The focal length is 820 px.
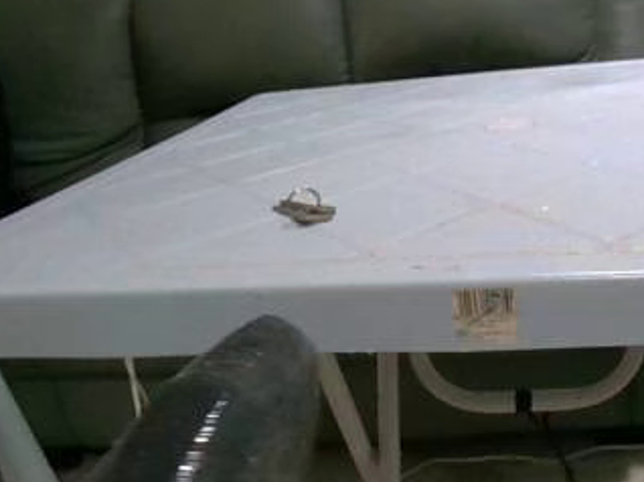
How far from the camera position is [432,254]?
467 mm

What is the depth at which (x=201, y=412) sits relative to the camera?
0.245ft

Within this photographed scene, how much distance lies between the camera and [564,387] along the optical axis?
897 mm

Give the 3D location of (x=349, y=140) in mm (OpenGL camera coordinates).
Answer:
(28, 94, -798)

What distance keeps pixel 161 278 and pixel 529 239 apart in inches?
8.54

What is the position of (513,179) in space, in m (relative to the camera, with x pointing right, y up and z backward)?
(0.140, 0.045, -0.592)

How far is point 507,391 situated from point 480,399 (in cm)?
3.1

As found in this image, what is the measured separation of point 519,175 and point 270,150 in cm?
28.8

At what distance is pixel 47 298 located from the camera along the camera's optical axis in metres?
0.508

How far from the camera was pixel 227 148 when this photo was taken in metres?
0.845

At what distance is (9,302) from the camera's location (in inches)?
20.37

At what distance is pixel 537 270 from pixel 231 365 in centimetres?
35.7

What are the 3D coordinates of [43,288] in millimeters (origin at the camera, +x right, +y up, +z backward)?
(-163, -30, -519)

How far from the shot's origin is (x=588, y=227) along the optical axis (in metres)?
0.472

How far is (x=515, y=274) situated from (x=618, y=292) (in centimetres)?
5.4

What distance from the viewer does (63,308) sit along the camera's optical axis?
0.505m

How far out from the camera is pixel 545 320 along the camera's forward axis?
1.367 ft
